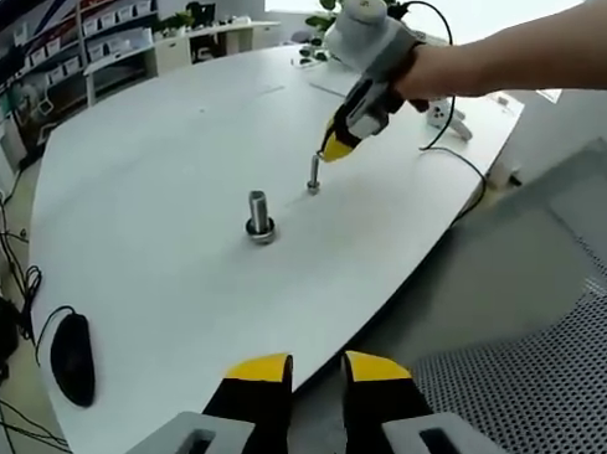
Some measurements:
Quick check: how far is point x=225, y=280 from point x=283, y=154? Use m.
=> 0.256
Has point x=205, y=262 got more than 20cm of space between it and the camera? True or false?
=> True
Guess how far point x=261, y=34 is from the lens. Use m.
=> 2.757
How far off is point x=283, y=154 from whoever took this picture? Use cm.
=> 44.9
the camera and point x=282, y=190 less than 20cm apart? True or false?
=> False
